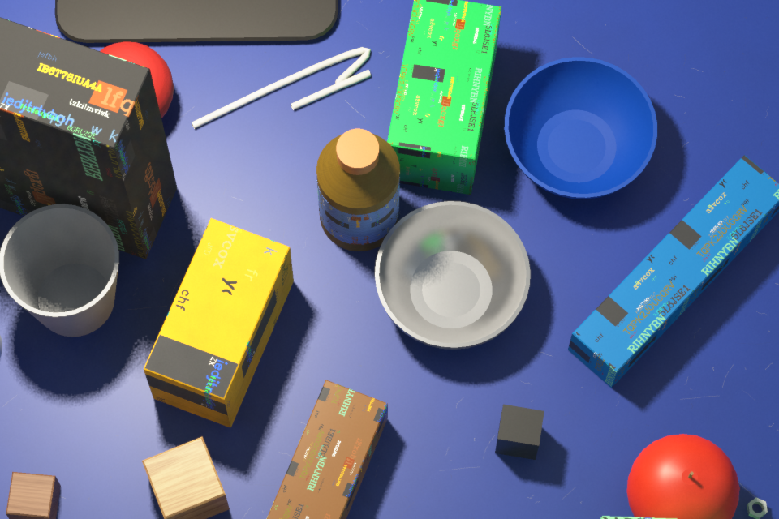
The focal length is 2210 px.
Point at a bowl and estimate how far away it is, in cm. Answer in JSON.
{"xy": [580, 127], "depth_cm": 169.1}
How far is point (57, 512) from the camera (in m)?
1.591
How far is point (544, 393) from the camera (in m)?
1.623
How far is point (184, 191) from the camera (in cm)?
167.6
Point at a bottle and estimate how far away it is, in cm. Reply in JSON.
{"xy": [358, 190], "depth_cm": 156.7}
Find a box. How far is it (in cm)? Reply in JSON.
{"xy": [676, 272], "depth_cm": 161.3}
